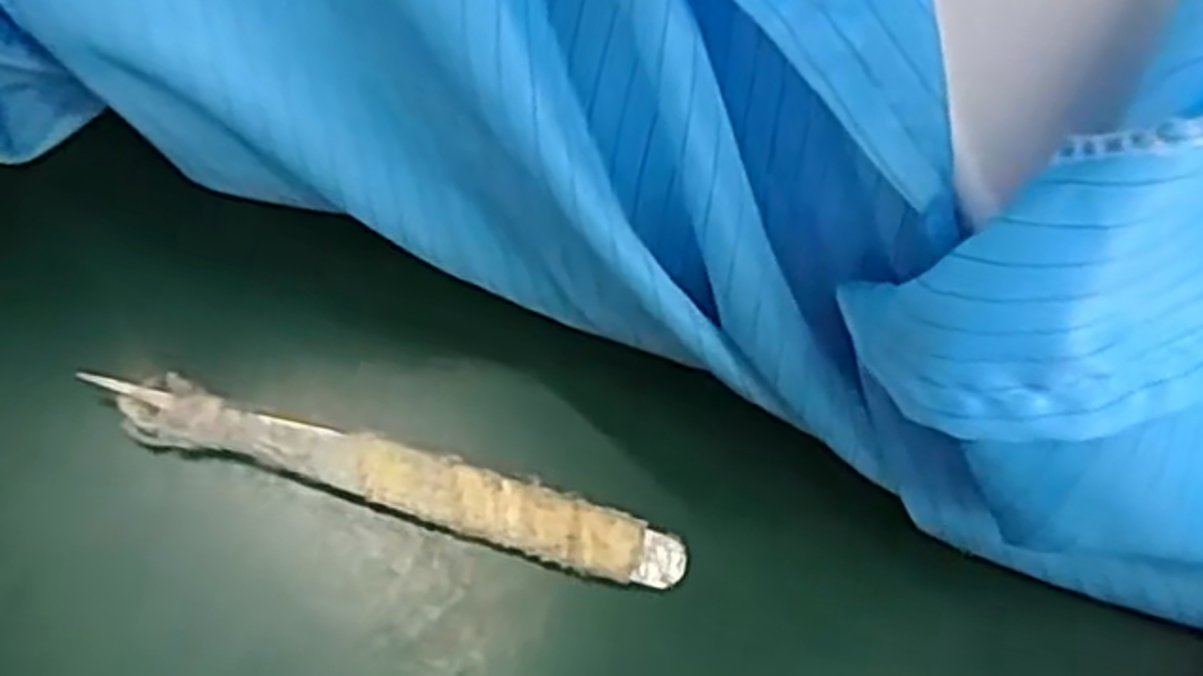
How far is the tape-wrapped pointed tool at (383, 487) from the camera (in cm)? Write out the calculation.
Edges: (80, 380), (686, 563)
True size parallel to the image plane ≈ 13.1 cm
Size in pixels = √((686 - 80)² + (563 - 380)²) = 633 px
Focal length ≈ 1150 px
Depth = focal length · true size / size in pixels = 1150 · 13.1 / 633 = 23.8 cm
